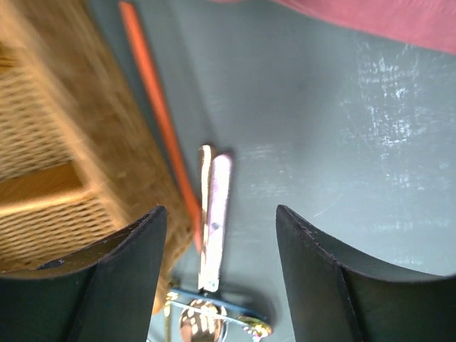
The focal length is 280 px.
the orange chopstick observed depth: 16.4 centimeters.
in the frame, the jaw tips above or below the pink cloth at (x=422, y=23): Below.
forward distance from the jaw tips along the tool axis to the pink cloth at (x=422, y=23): 5.1 centimeters.
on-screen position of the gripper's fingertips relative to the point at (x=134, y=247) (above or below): Above.
